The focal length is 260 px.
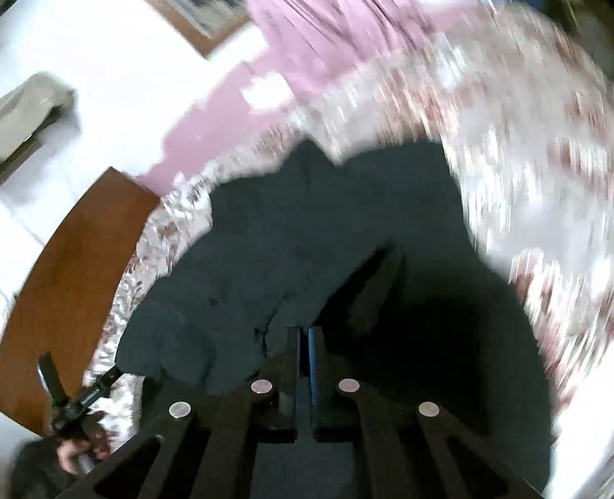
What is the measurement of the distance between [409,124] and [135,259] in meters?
1.219

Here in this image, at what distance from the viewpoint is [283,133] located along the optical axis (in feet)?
2.664

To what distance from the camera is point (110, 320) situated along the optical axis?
0.868 m

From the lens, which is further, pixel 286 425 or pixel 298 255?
pixel 298 255

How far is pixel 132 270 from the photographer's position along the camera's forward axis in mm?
1012

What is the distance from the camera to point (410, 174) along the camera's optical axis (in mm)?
272

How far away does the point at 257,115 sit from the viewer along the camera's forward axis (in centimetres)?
110.0

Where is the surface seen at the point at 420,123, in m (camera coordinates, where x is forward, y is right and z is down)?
(0.327, 0.166, -0.188)

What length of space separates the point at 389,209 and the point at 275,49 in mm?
1000

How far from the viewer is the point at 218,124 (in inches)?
44.64

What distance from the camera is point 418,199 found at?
24.7 centimetres

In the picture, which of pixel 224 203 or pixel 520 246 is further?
pixel 224 203

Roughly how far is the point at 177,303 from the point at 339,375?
328mm

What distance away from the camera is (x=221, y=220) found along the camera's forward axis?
42.8 cm

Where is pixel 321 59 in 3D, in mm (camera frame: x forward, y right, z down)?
(853, 65, -771)

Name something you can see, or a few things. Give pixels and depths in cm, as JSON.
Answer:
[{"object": "dark garment", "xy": [297, 236], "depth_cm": 31.6}]

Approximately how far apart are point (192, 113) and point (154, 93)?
0.250 metres

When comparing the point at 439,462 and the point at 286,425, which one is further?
the point at 286,425
